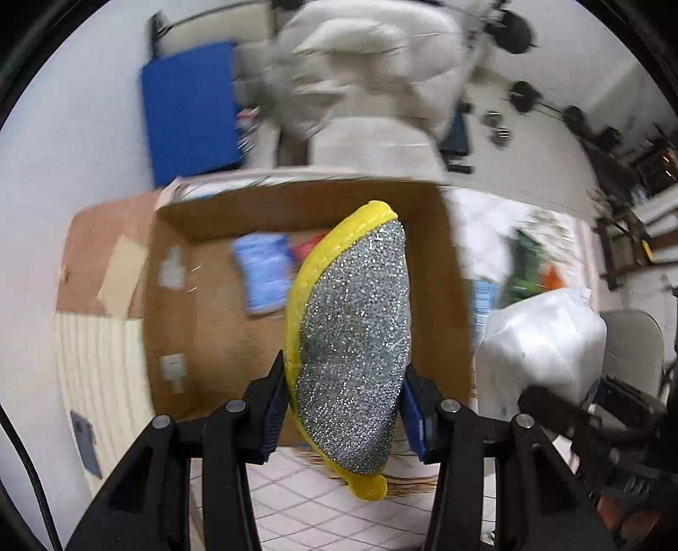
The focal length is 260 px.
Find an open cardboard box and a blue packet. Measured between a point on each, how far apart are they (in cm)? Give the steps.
Open cardboard box: at (204, 305), depth ≈ 31.7 cm
Blue packet: at (263, 276), depth ≈ 28.9 cm
Offset across the image ≈ 10.6 cm
Depth offset = 31.7 − 28.9 = 2.8 cm
Straight-line distance = √(offset across the image² + depth offset²) = √(10.6² + 2.8²) = 11.0 cm
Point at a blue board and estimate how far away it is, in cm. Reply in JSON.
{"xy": [191, 115], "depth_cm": 52.8}
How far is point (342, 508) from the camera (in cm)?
28.6
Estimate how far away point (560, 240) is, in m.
0.38
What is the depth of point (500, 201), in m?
0.37
